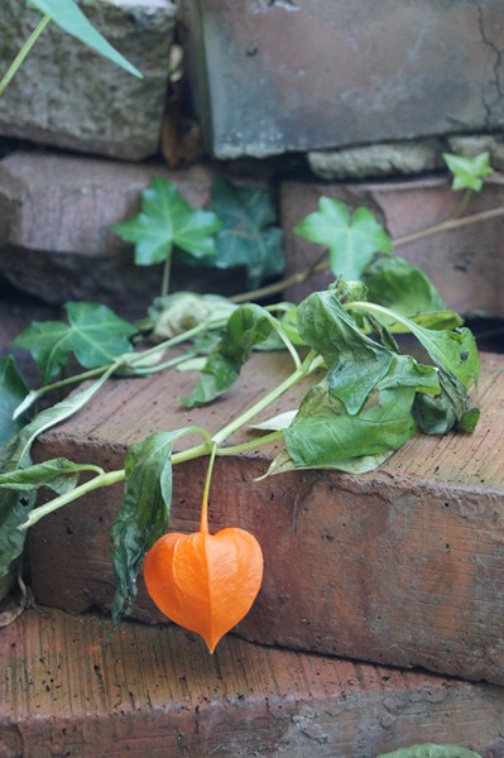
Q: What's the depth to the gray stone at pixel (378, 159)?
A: 88.5 cm
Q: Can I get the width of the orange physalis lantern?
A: 4.8 cm
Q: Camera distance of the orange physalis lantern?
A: 64.1 cm
